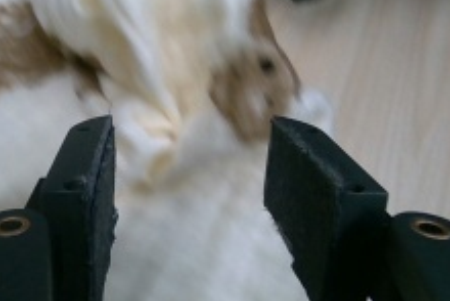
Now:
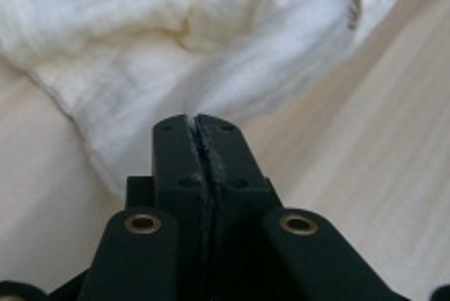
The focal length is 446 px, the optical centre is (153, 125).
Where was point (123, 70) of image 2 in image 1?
hidden
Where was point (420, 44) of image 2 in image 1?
[341, 90]
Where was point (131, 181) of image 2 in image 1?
on the gripper
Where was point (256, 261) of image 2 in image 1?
on the gripper
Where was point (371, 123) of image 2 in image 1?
hidden
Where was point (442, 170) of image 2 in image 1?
hidden
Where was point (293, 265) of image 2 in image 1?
on the gripper
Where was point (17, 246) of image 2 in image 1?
out of view
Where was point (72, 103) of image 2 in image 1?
out of view
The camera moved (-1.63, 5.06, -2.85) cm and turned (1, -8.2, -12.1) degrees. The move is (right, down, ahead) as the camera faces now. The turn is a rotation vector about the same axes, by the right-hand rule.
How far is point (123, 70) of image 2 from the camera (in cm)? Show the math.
Match in image 1: hidden, so can't triangulate
Depth by eye ≈ 19.1 cm
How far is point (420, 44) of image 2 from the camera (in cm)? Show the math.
Match in image 1: (341, 90)
Lens distortion: small
With the camera's turn undone = (341, 90) rotated by (-1, 8.2, 12.1) degrees = (424, 146)
Parallax in y = 146 - 44 = 102 px
Pixels from centre = 146 - 125 = 21 px
Depth = (focal length * move down - pixels from centre * move ahead) / parallax = (446 * 5.06 - 21 * (-2.85)) / 102 = (2256.76 - (-59.85)) / 102 = 2316.61 / 102 = 22.7 cm
